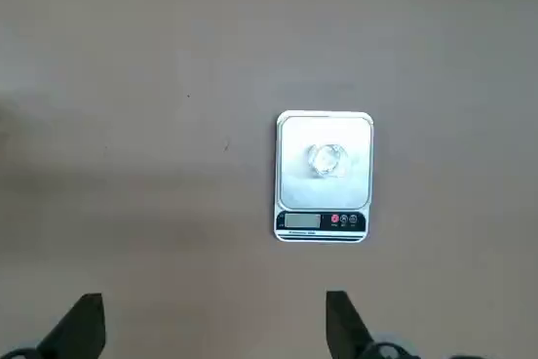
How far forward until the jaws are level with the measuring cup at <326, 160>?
Close to 41.1 cm.
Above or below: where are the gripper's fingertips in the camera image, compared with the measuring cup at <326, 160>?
The gripper's fingertips appear below the measuring cup at <326, 160> in the camera image.
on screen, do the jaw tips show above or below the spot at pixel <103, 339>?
The jaw tips appear above the spot at pixel <103, 339> in the photo.
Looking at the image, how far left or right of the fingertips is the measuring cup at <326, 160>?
Maybe 13.8 cm to the right.
